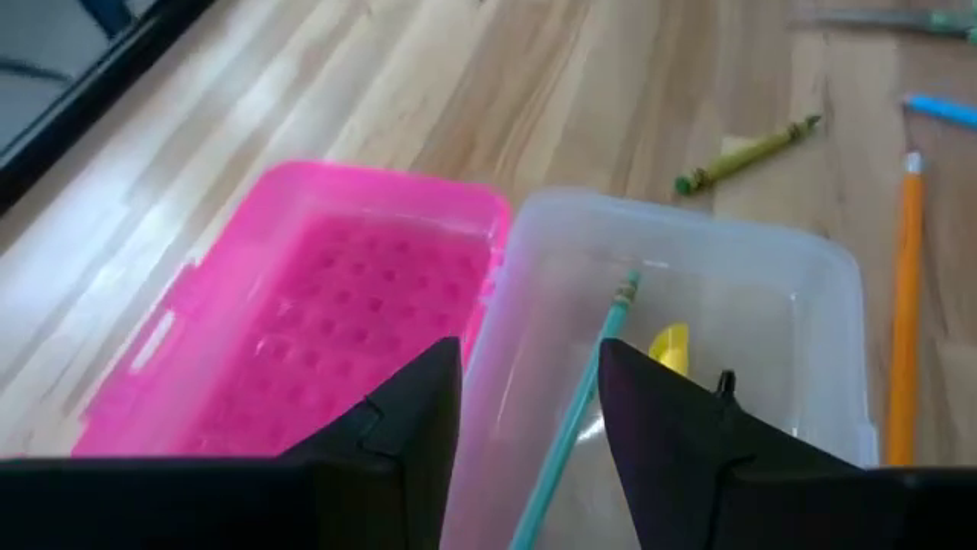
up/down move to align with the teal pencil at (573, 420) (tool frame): 2.8 inches down
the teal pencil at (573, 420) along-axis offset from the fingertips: 3.0 inches
